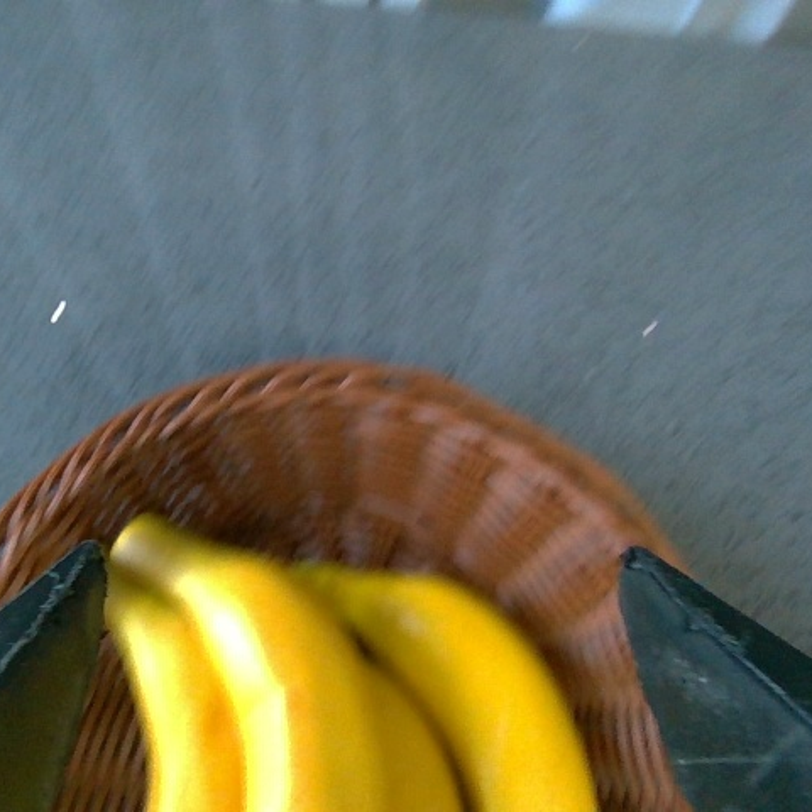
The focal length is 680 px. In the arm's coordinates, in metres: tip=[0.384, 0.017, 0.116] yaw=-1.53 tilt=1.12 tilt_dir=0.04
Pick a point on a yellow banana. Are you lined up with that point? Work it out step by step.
Yellow banana: at (193, 743)
Going straight down, the gripper lands at: (339, 685)
Error right in the image ≈ -0.037 m
Error up in the image ≈ -0.013 m
Image right, in the arm's axes = (cos(yaw), sin(yaw)) = (cos(-1.53), sin(-1.53)) = (0.041, -0.999)
Image up, in the arm's axes = (-sin(yaw), cos(yaw)) = (0.999, 0.041)
Move = error right · image right + error up · image up = -0.037 · (0.041, -0.999) + (-0.013) · (0.999, 0.041) = (-0.015, 0.036) m
Goal = tip + move = (0.384, 0.017) + (-0.015, 0.036) = (0.369, 0.053) m
Length of the move = √((-0.015)² + 0.036²) = 0.039 m
Lined up (within 0.02 m)? 0.039 ≥ 0.02, so no
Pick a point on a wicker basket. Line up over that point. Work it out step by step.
Wicker basket: at (362, 464)
Going straight down, the gripper lands at: (339, 685)
Error right in the image ≈ 0.010 m
Error up in the image ≈ 0.080 m
Image right, in the arm's axes = (cos(yaw), sin(yaw)) = (cos(-1.53), sin(-1.53)) = (0.041, -0.999)
Image up, in the arm's axes = (-sin(yaw), cos(yaw)) = (0.999, 0.041)
Move = error right · image right + error up · image up = 0.010 · (0.041, -0.999) + 0.080 · (0.999, 0.041) = (0.080, -0.007) m
Goal = tip + move = (0.384, 0.017) + (0.080, -0.007) = (0.464, 0.010) m
Length of the move = √(0.080² + (-0.007)²) = 0.080 m
Lined up before moving (within 0.02 m)? 0.080 ≥ 0.02, so no
